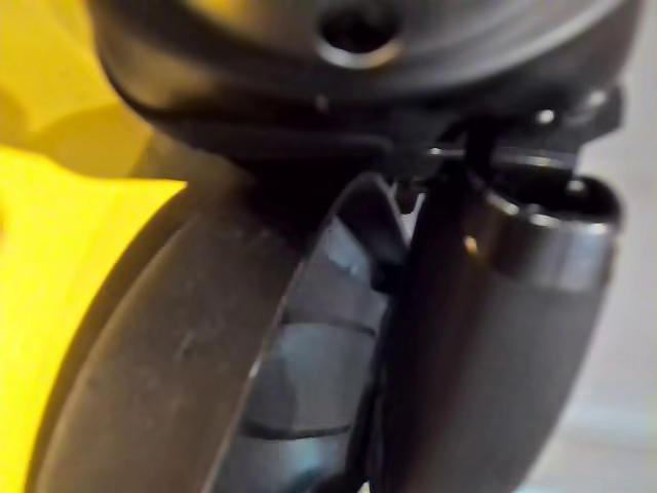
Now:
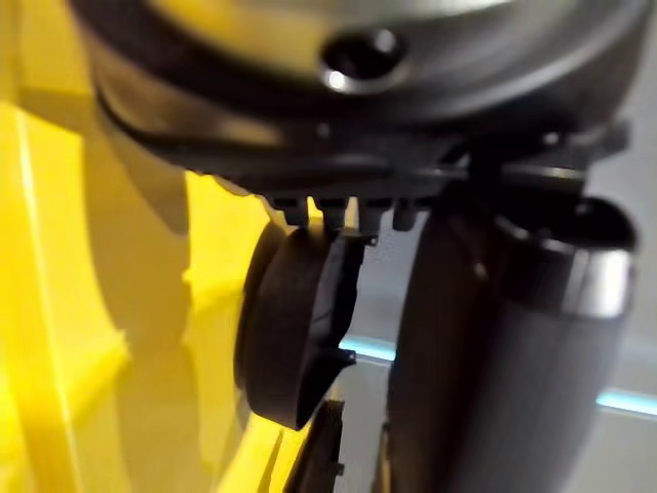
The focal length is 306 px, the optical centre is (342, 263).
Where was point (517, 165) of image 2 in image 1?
moved
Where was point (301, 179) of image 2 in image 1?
on the gripper
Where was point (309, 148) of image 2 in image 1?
on the gripper
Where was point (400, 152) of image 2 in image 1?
on the gripper
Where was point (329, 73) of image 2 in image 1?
moved
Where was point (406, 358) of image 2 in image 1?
on the gripper
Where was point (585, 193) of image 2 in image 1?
on the gripper
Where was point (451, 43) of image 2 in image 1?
moved
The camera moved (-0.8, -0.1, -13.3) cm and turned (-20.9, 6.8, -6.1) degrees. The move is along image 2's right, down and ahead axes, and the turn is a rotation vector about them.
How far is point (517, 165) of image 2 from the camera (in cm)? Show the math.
Match in image 1: it moved, so can't triangulate
Depth by eye: about 5.1 cm
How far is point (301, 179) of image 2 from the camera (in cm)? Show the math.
Match in image 1: it moves with the camera, so can't triangulate
Depth by eye: about 6.6 cm
